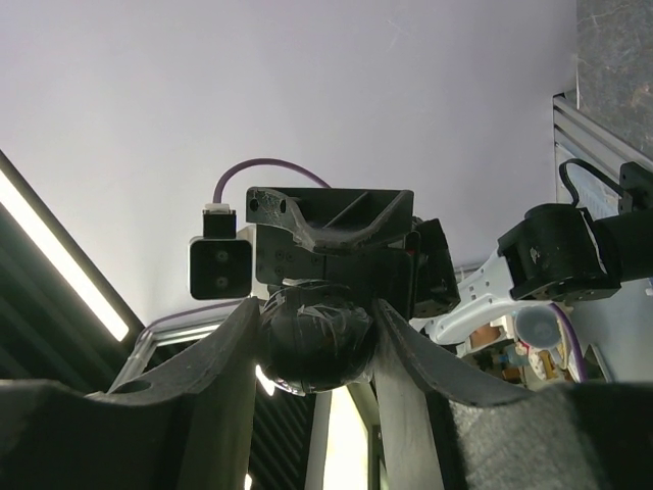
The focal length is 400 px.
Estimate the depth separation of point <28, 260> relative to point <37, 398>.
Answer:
175.2 centimeters.
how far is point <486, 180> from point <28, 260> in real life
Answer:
196.8 centimeters.
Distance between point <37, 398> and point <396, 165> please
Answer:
67.6 centimeters.
